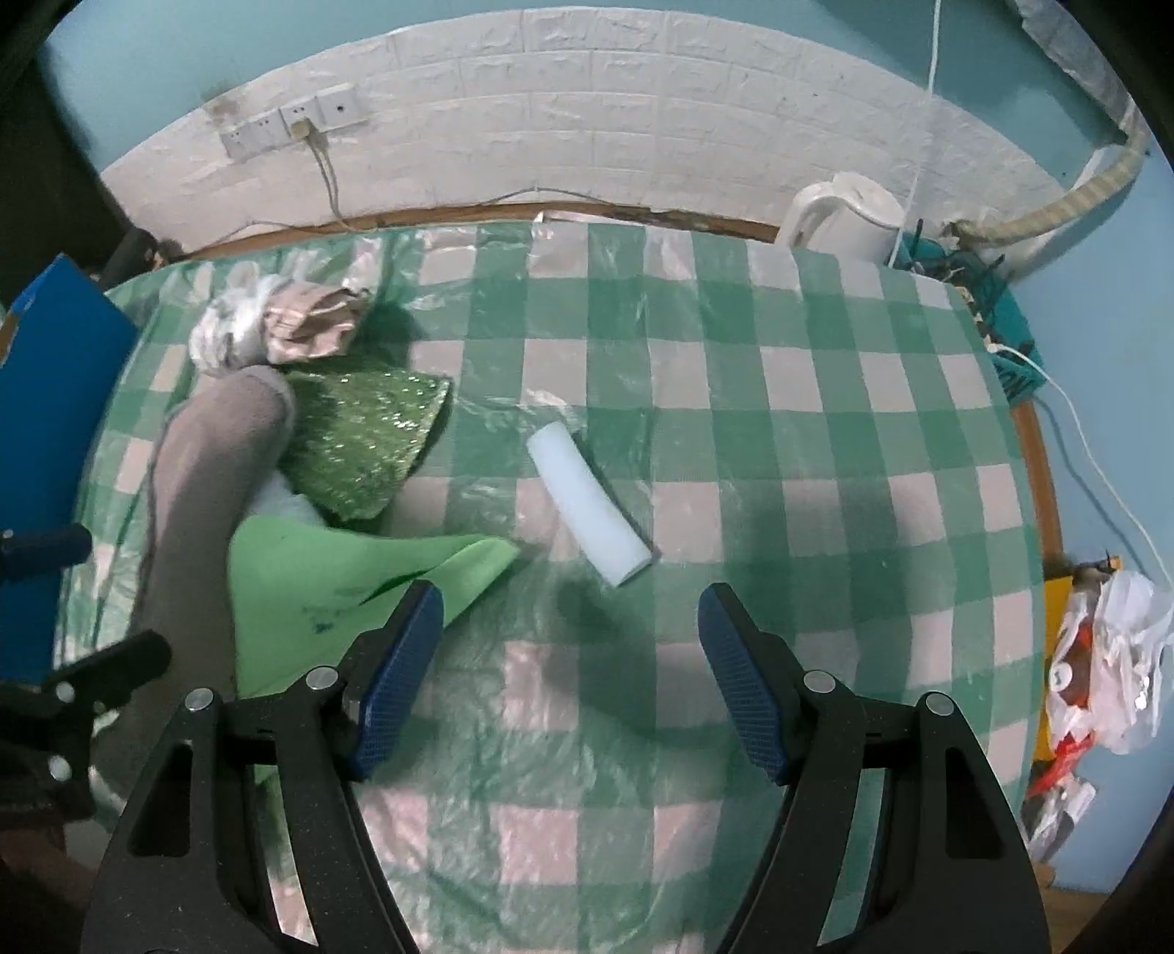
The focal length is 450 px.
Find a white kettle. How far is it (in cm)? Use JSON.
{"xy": [850, 216], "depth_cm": 43.7}
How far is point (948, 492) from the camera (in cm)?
16.9
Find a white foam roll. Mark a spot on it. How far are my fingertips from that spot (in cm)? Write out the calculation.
Where the fingertips would meet: pixel (571, 600), depth ≈ 12.9 cm
White foam roll: pixel (613, 548), depth ≈ 17.1 cm
Ahead = object depth - fingertip depth = 17.1 - 12.9 = 4.2 cm
Right of the fingertips ≈ 1.7 cm
Down from the fingertips ≈ -0.9 cm
Distance = √(ahead² + right² + down²) = √(4.2² + 1.7² + (-0.9)²) = 4.6 cm
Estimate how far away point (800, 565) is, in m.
0.173
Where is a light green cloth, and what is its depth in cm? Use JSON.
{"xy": [303, 584], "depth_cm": 13.1}
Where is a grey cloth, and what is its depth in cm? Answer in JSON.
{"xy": [221, 442], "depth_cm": 14.2}
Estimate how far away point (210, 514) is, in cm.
12.7
